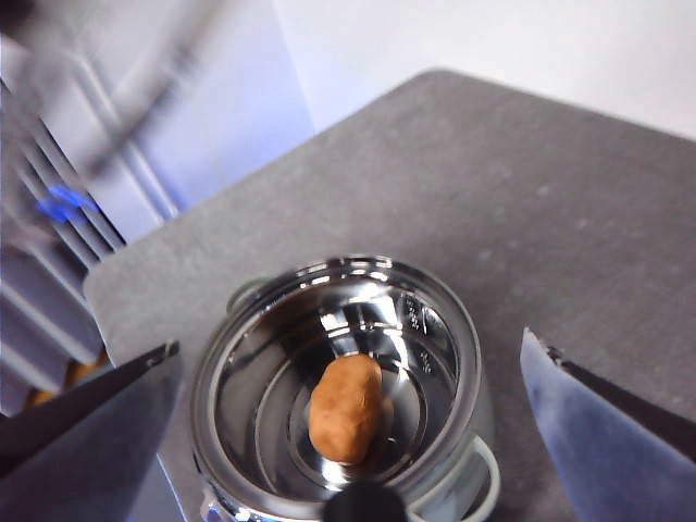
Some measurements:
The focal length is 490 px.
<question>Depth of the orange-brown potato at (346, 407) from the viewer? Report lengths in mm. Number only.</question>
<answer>399</answer>
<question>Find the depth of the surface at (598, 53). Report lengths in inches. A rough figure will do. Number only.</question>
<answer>28</answer>
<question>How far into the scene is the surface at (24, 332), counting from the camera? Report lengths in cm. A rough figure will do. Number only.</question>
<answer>157</answer>
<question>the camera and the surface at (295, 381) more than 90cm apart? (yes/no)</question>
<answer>No.</answer>
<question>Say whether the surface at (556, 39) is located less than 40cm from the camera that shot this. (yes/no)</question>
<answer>No.</answer>
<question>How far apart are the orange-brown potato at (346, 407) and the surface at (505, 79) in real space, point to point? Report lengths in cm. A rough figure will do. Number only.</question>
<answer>72</answer>
